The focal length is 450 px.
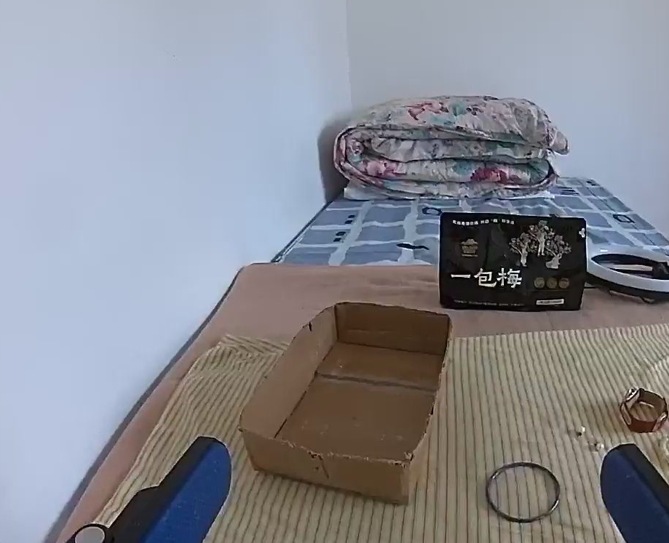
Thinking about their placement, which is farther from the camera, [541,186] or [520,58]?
[520,58]

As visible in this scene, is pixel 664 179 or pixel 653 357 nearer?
pixel 653 357

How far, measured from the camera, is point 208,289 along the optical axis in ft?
2.518

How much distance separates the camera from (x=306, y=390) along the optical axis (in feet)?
1.722

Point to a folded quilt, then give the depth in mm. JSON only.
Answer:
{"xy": [446, 146], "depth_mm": 1349}

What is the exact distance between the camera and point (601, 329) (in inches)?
22.24

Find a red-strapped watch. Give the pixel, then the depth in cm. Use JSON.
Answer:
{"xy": [644, 411], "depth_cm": 40.2}

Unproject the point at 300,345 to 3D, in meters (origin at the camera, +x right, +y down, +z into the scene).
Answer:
(-0.042, 0.088, 0.533)

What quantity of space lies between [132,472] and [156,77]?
1.717 ft

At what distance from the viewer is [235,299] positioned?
2.596 feet

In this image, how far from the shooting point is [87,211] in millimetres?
477

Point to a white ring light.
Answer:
(643, 273)

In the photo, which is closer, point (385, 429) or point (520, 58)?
point (385, 429)

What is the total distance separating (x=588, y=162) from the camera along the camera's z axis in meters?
1.662

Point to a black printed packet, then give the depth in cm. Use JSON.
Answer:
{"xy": [512, 262], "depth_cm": 65.4}

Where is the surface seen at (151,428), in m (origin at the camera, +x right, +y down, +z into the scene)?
(-0.229, 0.182, 0.491)

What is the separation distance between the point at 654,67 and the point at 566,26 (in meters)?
0.427

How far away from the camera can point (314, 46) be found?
1.297 m

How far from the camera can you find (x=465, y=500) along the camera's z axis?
354mm

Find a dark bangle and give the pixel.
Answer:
[524,491]

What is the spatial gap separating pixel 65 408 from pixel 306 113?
41.26 inches

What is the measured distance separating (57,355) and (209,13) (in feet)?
2.004
